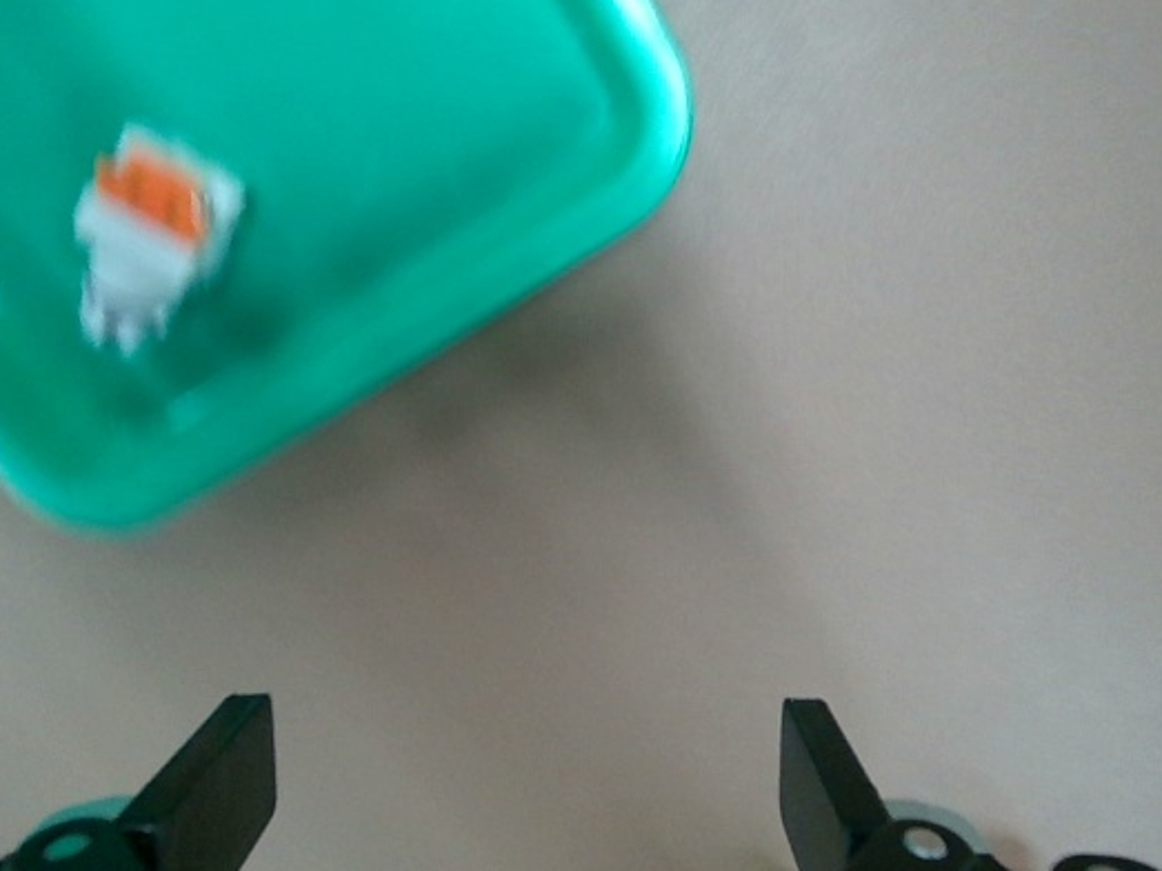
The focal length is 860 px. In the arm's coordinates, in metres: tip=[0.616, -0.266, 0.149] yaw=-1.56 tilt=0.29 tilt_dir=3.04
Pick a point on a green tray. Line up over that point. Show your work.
Green tray: pixel (632, 116)
Where the gripper would land: (569, 403)
Error right in the picture ≈ 0.022 m
Error up in the picture ≈ 0.100 m
Picture right, in the arm's axes = (cos(yaw), sin(yaw)) = (cos(-1.56), sin(-1.56)) = (0.011, -1.000)
Picture up, in the arm's axes = (-sin(yaw), cos(yaw)) = (1.000, 0.011)
Move = error right * picture right + error up * picture up = 0.022 * (0.011, -1.000) + 0.100 * (1.000, 0.011) = (0.100, -0.021) m
Target = tip + move = (0.616, -0.266) + (0.100, -0.021) = (0.716, -0.287) m
Length of the move = sqrt(0.100^2 + (-0.021)^2) = 0.102 m
Lined up to begin with (within 0.02 m)? 0.102 >= 0.02, so no
